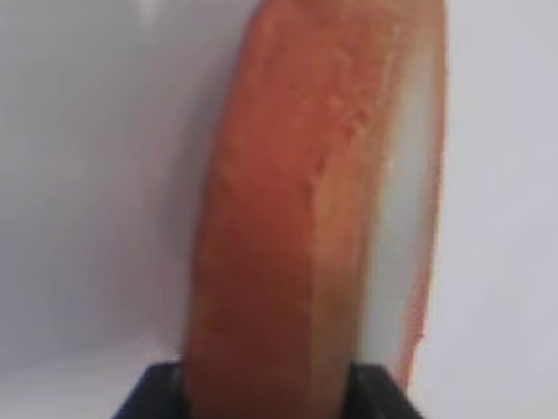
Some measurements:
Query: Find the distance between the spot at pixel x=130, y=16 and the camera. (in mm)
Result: Close to 151 mm.
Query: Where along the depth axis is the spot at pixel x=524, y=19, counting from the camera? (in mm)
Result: It's 187 mm away.
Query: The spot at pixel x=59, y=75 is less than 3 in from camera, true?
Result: no
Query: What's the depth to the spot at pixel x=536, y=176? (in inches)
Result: I'd say 8.0 in.
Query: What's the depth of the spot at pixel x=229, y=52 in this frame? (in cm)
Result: 16.1 cm from the camera.
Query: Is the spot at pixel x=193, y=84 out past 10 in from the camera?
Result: no
